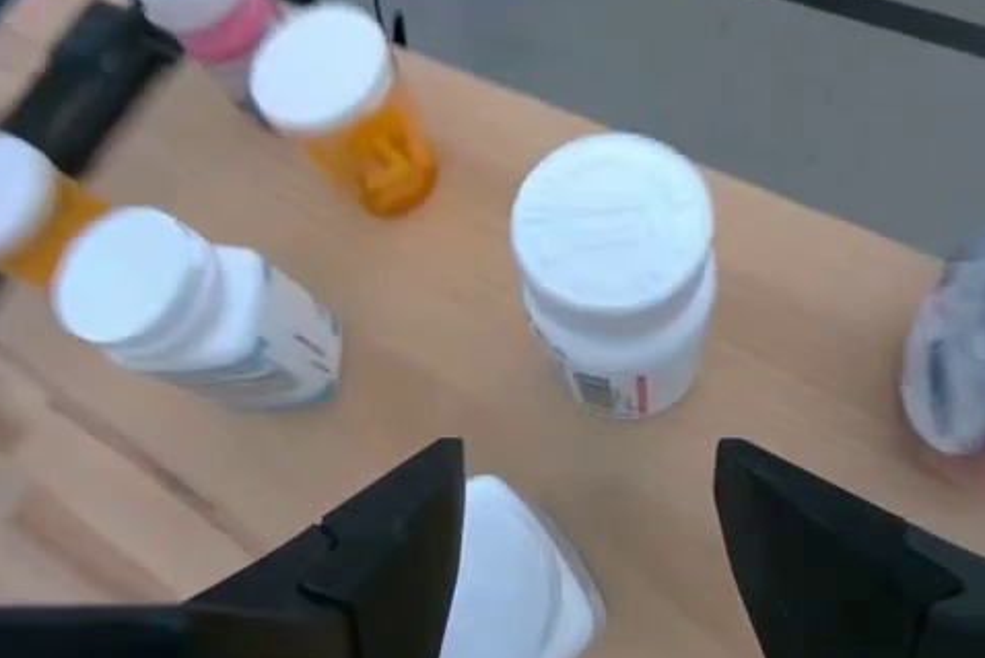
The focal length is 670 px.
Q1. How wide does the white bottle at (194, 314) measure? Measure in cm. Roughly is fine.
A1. About 4 cm

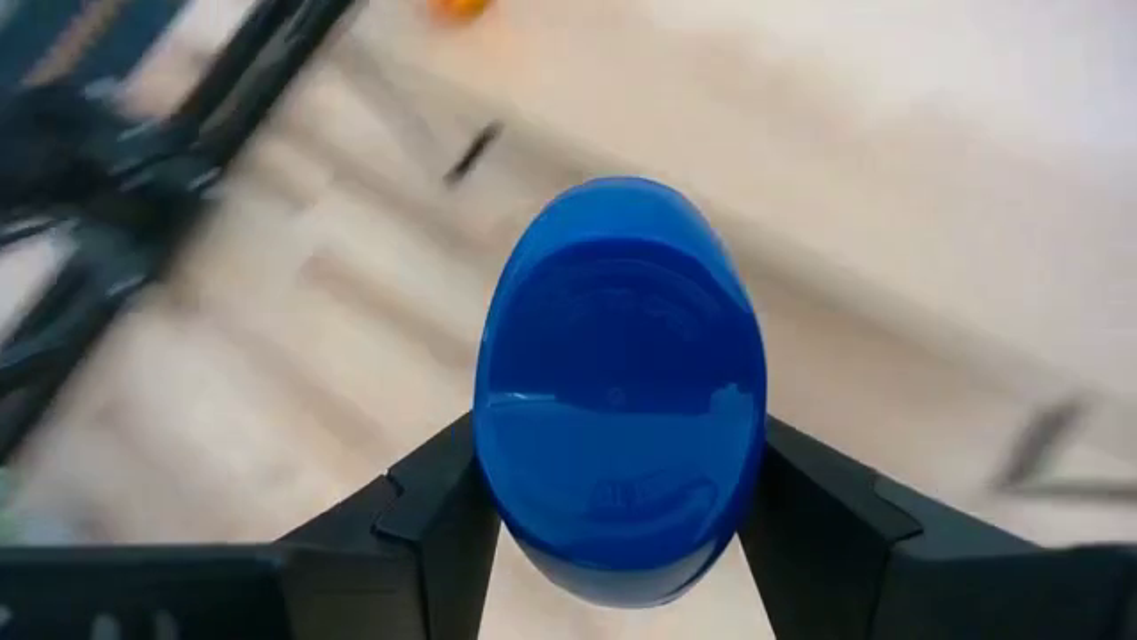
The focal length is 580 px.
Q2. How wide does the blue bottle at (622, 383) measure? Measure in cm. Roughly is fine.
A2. About 4 cm

